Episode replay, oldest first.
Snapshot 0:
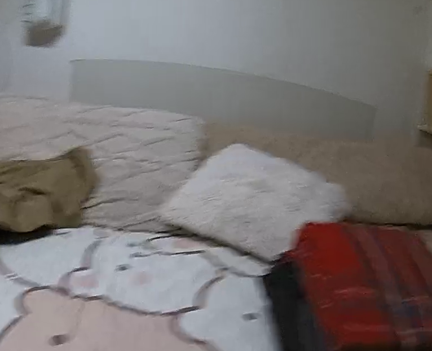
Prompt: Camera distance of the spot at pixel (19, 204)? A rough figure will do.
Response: Approximately 71cm.

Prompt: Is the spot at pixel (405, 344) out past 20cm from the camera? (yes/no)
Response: Yes.

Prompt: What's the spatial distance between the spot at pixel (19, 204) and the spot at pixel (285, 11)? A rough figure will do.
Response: Approximately 109cm.

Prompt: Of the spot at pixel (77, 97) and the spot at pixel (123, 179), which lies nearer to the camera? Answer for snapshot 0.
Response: The spot at pixel (123, 179).

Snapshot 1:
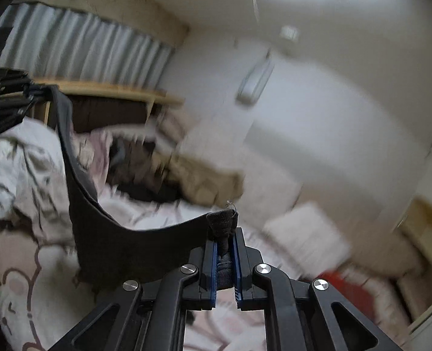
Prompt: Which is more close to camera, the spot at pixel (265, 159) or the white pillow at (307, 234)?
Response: The white pillow at (307, 234).

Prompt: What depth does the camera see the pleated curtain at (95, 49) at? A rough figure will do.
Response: Approximately 72cm.

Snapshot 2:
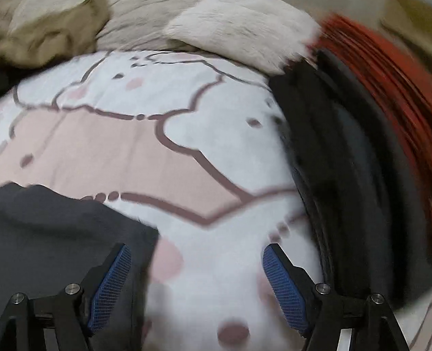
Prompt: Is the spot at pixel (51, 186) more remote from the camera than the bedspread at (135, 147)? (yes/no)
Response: No.

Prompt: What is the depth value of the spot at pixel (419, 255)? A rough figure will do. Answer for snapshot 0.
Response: Approximately 44cm.

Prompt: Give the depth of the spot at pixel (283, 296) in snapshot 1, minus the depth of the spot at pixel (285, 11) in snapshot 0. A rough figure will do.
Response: -113cm.

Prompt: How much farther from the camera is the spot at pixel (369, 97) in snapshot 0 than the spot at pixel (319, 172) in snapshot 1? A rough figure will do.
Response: 20cm.

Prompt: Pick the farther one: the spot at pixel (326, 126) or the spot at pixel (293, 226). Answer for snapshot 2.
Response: The spot at pixel (293, 226).

